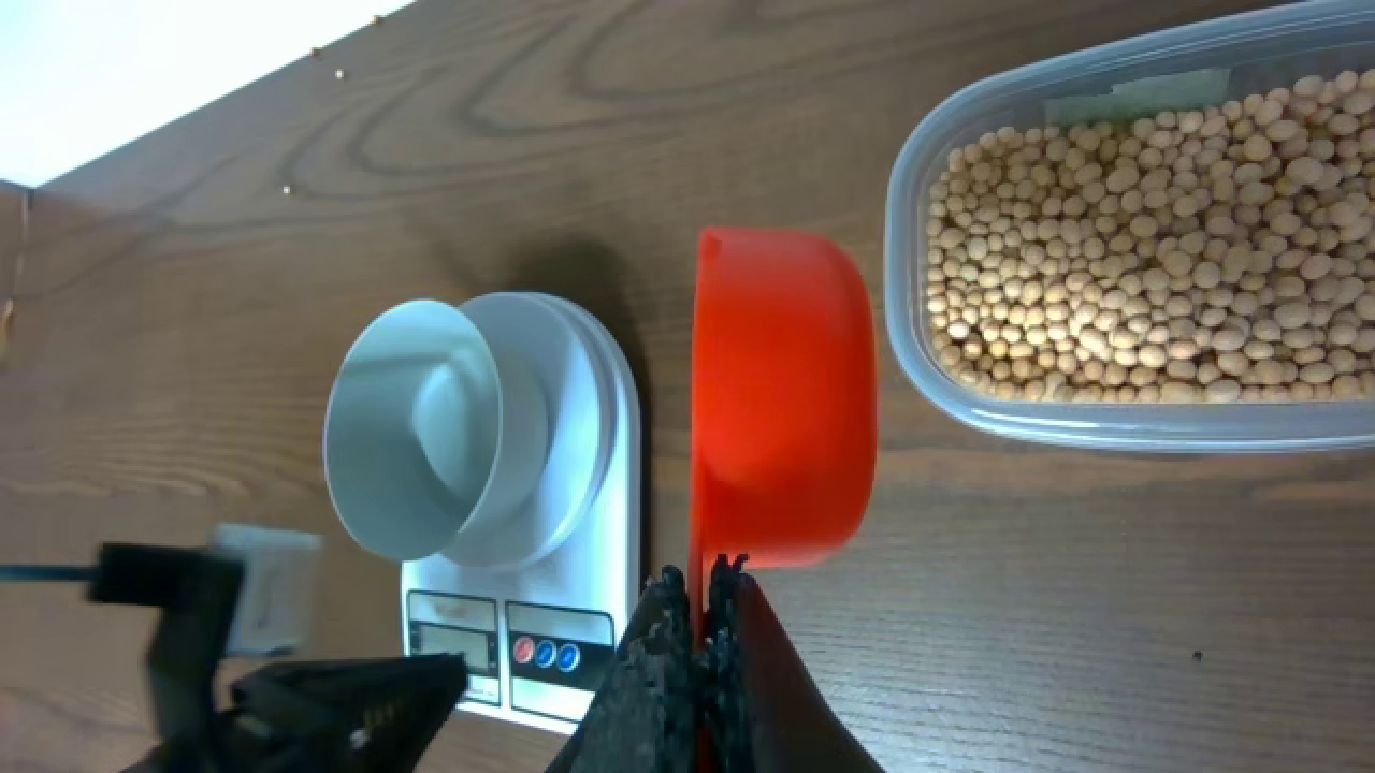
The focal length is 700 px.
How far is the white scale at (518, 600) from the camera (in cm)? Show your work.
True size ≈ 21.7 cm
Edges: (490, 717), (581, 308)
Apparent size = sqrt((581 - 490)^2 + (717 - 308)^2) = 419 px
Distance = focal length * true size / apparent size = 700 * 21.7 / 419 = 36.3 cm
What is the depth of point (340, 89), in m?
0.526
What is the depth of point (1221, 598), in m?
0.233
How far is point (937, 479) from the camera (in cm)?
28.2
